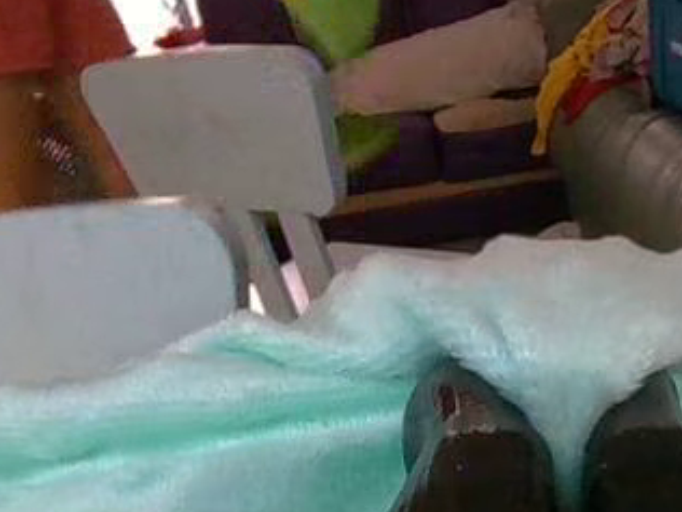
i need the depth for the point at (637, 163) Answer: Maybe 111cm.
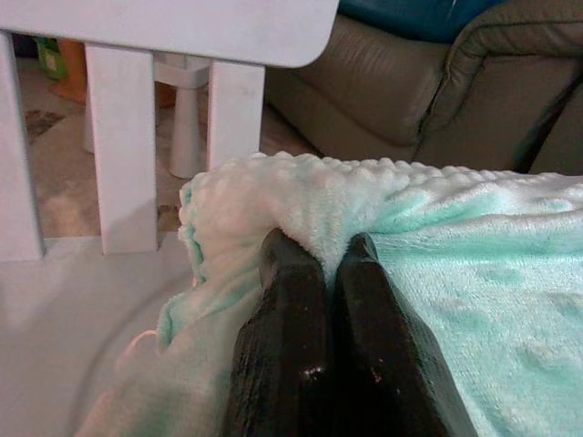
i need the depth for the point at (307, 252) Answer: Maybe 8cm.
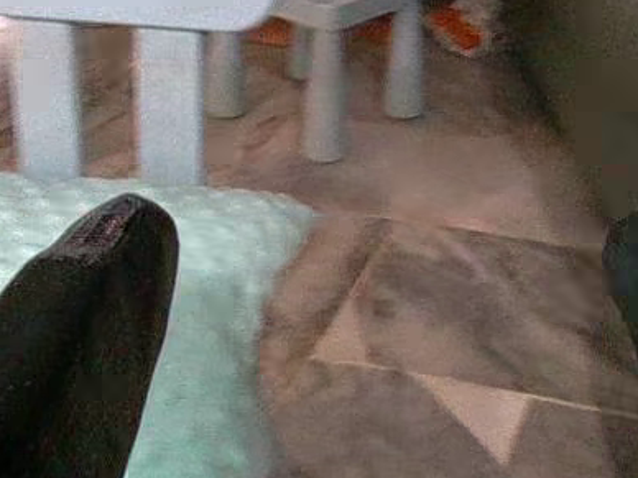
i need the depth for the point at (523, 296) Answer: Maybe 92cm.
